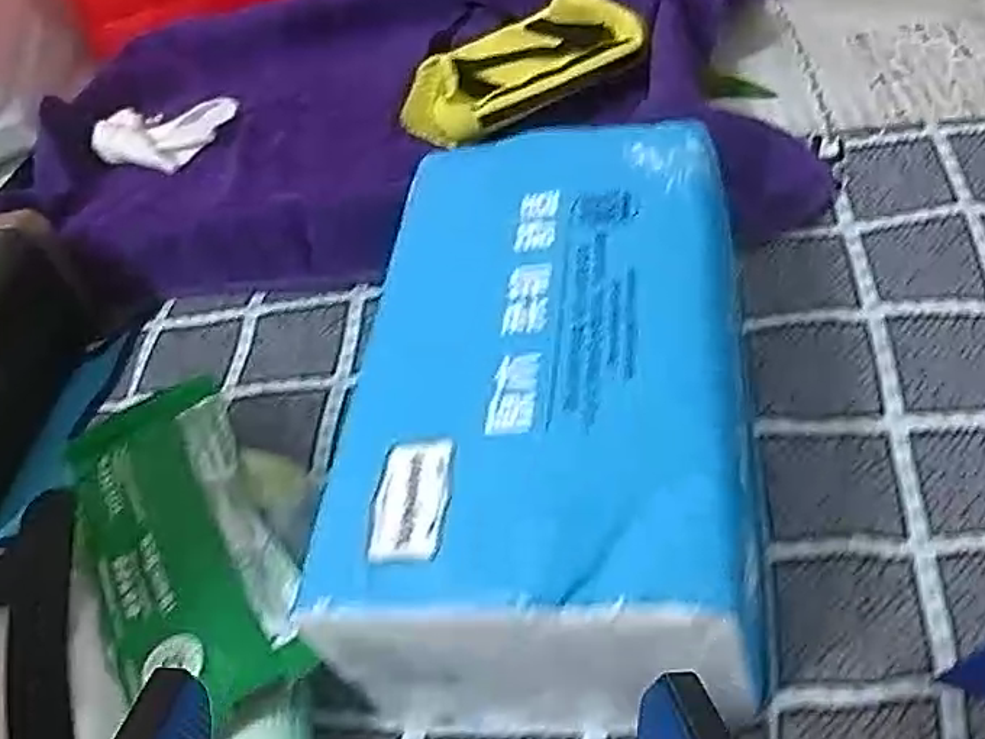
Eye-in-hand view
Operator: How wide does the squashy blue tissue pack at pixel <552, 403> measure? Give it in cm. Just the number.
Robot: 8.9
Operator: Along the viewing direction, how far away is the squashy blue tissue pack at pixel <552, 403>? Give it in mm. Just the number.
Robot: 180
